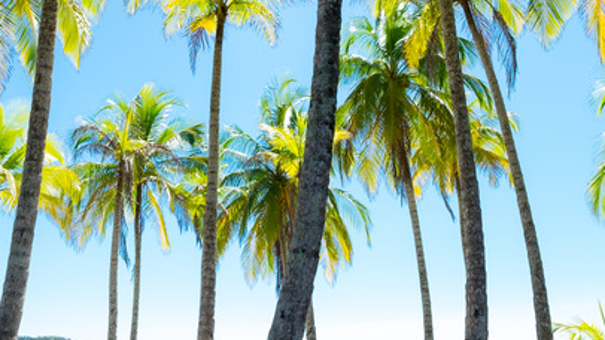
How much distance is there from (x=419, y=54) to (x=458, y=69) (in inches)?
224

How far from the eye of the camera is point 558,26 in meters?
11.5

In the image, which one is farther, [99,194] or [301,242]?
[99,194]

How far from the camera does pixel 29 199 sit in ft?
21.2

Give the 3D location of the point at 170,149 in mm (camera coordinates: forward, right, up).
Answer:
(15810, -3691, 560)

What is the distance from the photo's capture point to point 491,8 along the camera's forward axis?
12.2m

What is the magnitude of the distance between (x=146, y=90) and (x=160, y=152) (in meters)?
2.11

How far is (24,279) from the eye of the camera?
6.27m

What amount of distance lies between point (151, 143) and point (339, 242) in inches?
246

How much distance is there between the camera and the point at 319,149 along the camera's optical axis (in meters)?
5.23

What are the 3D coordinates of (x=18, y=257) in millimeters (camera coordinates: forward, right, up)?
(6277, -3191, -978)

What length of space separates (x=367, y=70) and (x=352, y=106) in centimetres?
115

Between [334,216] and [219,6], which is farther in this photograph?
[334,216]

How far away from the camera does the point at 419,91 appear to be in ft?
50.6

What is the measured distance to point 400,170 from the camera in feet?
51.2

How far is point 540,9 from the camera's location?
36.9 feet

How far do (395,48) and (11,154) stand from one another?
34.8 feet

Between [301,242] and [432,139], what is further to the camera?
[432,139]

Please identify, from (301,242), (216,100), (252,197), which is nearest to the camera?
(301,242)

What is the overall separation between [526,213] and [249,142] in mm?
10114

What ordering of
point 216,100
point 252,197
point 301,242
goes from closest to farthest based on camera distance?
point 301,242, point 216,100, point 252,197

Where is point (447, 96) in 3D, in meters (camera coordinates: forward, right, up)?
(14.85, 3.66, 1.87)

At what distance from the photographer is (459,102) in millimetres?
7891
